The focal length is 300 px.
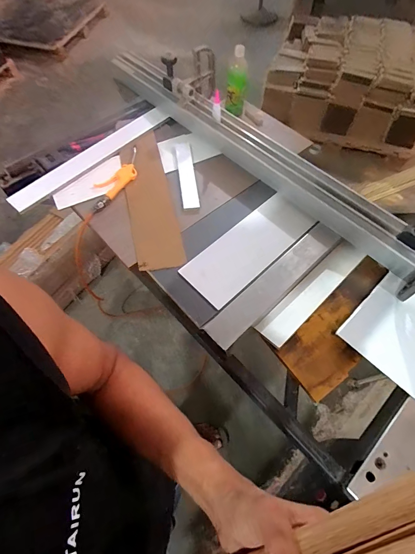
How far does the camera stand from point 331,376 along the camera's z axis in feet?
2.157

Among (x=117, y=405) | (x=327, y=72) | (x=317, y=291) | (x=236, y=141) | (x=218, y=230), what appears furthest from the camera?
(x=327, y=72)

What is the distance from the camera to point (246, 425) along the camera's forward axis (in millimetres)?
1352

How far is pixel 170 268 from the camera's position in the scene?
77.6 centimetres

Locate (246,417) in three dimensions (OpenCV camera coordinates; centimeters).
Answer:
(17.5, 62.8, 135.8)

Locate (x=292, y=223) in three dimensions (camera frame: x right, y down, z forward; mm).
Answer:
(243, -151, 862)

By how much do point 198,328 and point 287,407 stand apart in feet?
0.825

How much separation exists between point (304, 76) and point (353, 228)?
1.624m

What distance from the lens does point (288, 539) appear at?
0.203 meters

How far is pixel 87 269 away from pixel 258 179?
1074 millimetres

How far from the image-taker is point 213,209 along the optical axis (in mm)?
872

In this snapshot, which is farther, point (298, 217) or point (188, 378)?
point (188, 378)

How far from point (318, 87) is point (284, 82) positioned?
222 mm

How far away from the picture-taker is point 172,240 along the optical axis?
0.805 meters

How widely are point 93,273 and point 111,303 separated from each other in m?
0.195

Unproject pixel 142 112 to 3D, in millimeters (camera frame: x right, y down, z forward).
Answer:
(-229, -579, 1067)

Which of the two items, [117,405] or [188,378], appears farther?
[188,378]

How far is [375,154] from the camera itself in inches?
81.81

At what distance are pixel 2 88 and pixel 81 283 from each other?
1.722m

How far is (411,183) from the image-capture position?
2.035 m

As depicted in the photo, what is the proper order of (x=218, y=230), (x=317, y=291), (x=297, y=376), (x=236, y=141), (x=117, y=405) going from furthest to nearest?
(x=236, y=141) > (x=218, y=230) > (x=317, y=291) > (x=297, y=376) > (x=117, y=405)

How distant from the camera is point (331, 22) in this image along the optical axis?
2.164 meters

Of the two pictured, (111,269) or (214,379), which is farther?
(111,269)
